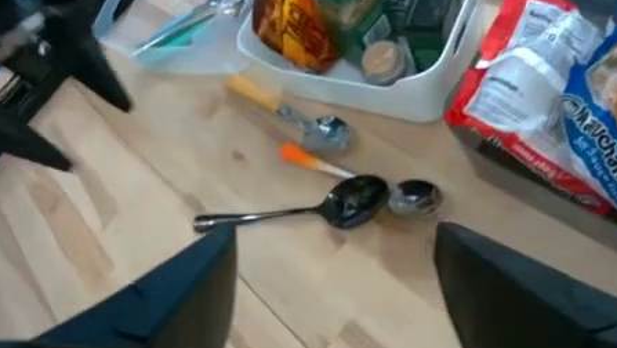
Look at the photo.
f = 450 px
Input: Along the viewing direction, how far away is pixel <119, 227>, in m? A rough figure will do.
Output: 0.49 metres
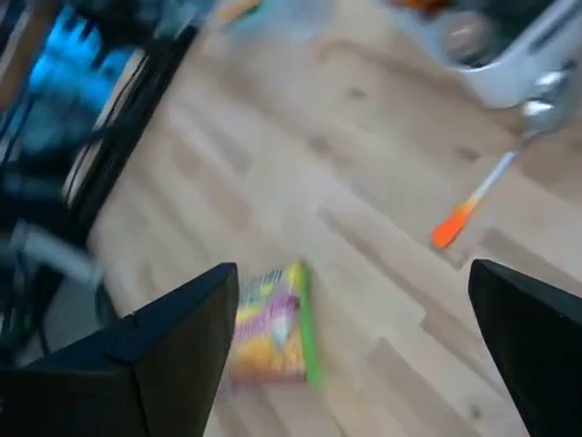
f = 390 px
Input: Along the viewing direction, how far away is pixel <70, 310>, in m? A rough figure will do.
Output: 0.73 metres
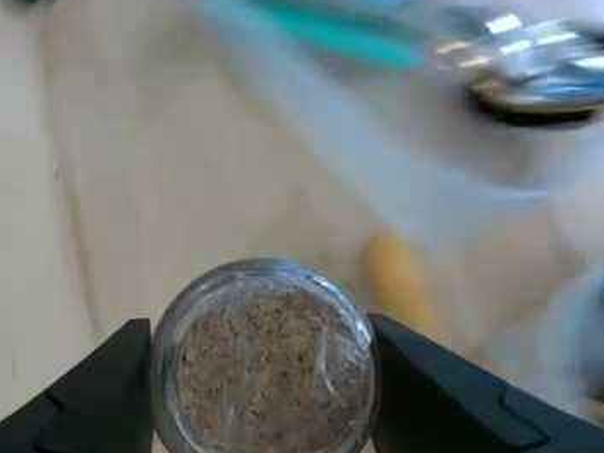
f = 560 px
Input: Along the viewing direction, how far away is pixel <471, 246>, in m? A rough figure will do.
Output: 0.27 metres
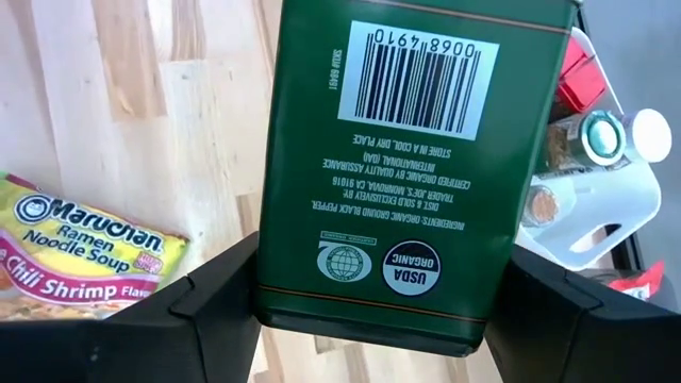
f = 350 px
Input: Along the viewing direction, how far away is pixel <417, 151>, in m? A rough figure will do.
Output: 0.07 metres
